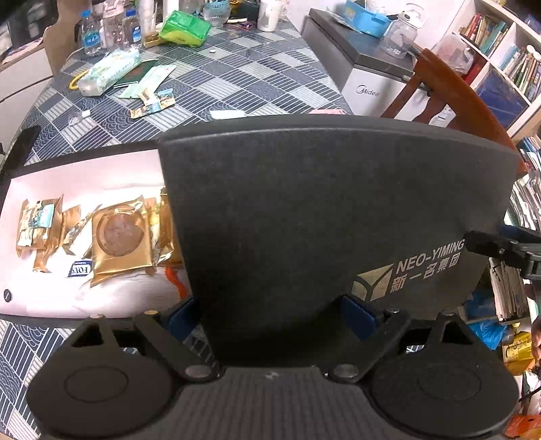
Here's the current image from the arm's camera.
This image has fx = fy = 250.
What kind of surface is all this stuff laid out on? It's on a table with a dark and light patterned covering.
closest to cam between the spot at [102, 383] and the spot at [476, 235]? The spot at [102, 383] is closest.
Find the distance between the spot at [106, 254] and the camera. About 22.0 cm.
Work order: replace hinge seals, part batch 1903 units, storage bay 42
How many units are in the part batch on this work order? 1903 units
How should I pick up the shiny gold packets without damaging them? Gently, without squeezing hard
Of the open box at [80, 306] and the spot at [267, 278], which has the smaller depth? Going with the spot at [267, 278].
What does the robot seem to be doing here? Opening or closing a large case
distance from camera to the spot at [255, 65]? Roughly 55.1 cm from the viewpoint.
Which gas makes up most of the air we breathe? Nitrogen
